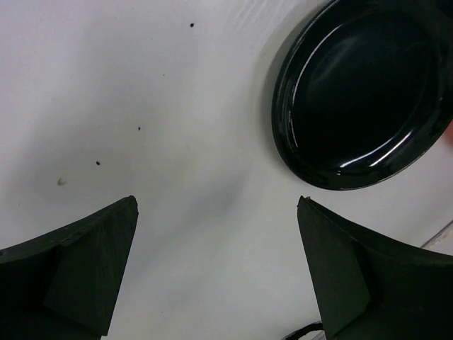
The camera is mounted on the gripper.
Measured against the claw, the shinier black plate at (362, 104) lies right.
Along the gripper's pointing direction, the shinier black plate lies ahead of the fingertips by 89 millimeters.
